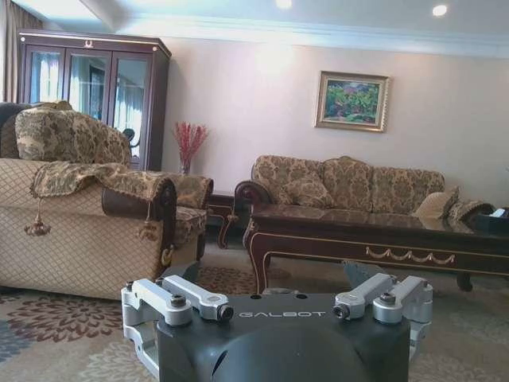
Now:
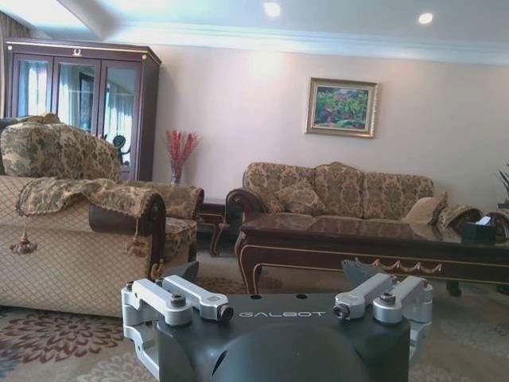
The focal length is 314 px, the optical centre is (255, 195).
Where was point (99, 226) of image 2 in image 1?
[111, 210]
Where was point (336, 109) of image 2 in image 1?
[347, 103]
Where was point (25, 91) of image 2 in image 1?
[37, 83]
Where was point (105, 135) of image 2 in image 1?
[115, 127]
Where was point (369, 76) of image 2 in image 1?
[380, 70]
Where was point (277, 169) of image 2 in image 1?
[286, 162]
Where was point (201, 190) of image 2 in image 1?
[211, 180]
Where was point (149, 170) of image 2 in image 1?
[158, 162]
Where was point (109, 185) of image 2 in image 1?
[121, 170]
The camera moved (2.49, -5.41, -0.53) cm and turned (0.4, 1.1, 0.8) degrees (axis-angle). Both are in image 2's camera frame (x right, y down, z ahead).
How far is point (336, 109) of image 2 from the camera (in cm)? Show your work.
Same point in image 1: (347, 103)
Lens distortion: small
With the camera's turn undone = (347, 103) rotated by (-0.4, -1.1, -0.8) degrees = (339, 105)
Disparity in y = 105 - 109 = -4 px, too small to triangulate
Estimated depth ~ 363.4 cm
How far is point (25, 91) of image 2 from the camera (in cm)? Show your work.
Same point in image 1: (37, 83)
Lens distortion: small
With the camera's turn undone = (37, 83) rotated by (-0.4, -1.1, -0.8) degrees = (27, 87)
Disparity in y = 87 - 91 = -4 px, too small to triangulate
Estimated depth ~ 338.3 cm
